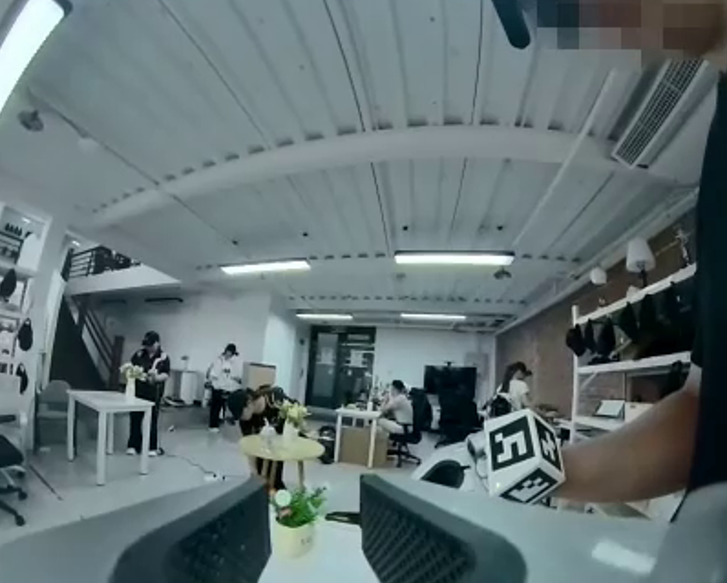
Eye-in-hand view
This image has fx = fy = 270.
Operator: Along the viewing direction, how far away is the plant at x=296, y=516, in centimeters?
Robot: 49.0 centimeters
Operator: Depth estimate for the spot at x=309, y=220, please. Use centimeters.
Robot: 301.7 centimeters
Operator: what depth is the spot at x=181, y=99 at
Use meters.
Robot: 1.456 meters
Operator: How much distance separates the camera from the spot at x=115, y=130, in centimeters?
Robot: 152.6 centimeters
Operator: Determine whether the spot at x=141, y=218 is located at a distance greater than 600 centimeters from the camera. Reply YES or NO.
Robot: NO
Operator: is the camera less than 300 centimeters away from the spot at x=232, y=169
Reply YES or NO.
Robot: YES
